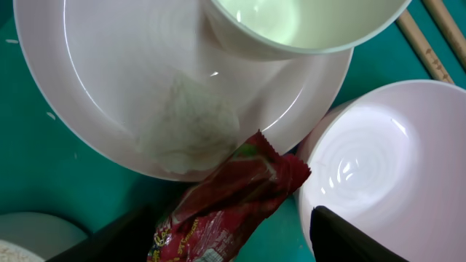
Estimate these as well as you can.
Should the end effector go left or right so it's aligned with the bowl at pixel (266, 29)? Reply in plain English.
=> Easy: right.
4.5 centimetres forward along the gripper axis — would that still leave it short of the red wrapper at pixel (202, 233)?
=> no
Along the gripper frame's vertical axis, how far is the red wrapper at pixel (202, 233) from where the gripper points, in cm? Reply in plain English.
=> It's 4.0 centimetres down.
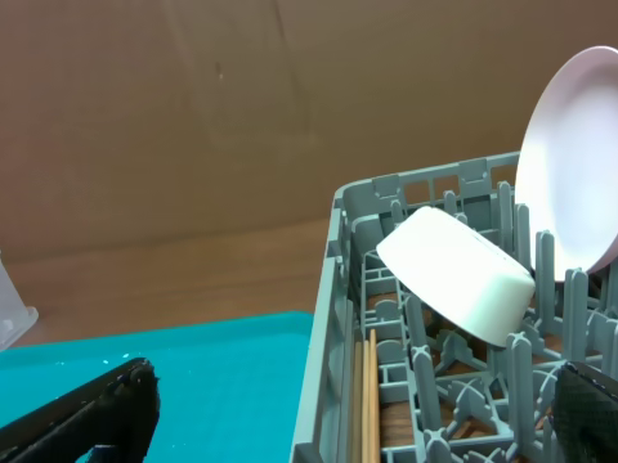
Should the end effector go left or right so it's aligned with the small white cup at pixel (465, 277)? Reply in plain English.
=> Easy: right.
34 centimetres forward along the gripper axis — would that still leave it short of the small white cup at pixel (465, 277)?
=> no
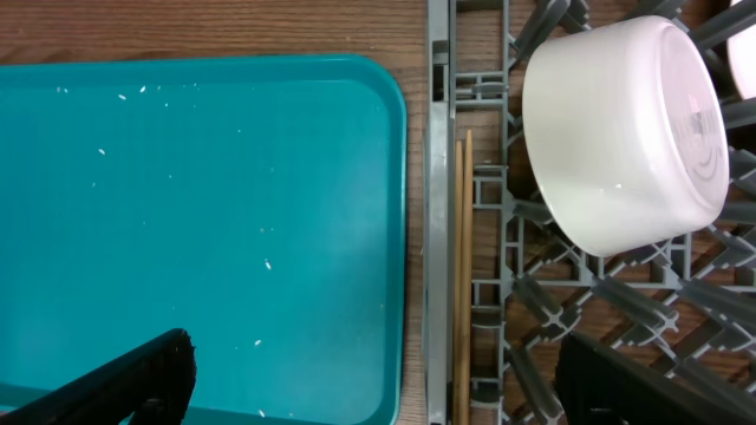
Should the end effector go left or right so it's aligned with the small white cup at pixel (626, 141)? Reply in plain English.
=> Easy: right.
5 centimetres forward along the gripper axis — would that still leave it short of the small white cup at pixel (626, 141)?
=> yes
